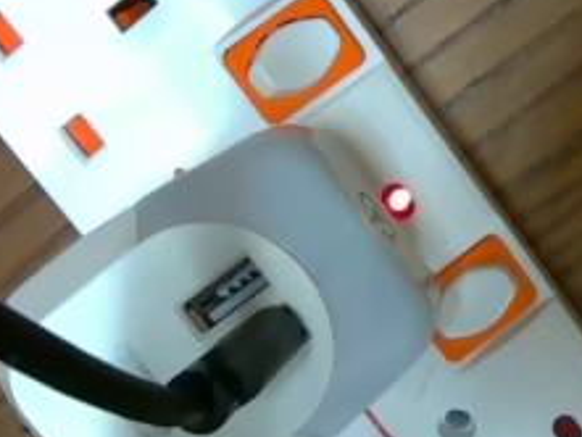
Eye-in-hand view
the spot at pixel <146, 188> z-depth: 16 centimeters
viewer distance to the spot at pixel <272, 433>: 13 centimeters
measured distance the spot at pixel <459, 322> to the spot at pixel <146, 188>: 6 centimeters
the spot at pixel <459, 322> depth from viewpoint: 15 centimeters
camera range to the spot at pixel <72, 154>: 17 centimeters
